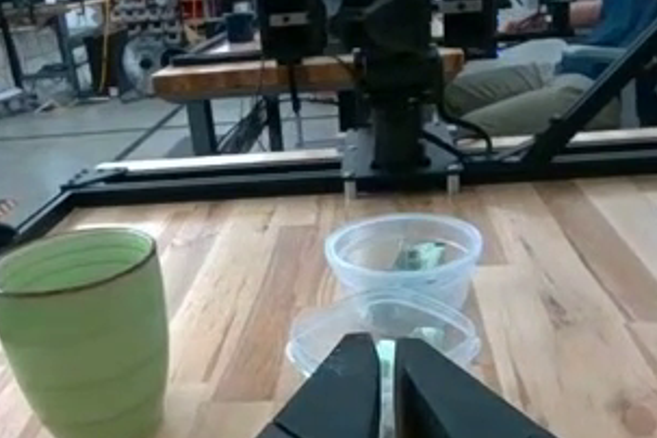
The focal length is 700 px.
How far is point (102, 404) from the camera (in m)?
0.352
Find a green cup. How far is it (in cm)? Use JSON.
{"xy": [74, 293], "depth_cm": 32.7}
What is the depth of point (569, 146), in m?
0.778
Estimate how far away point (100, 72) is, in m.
4.563
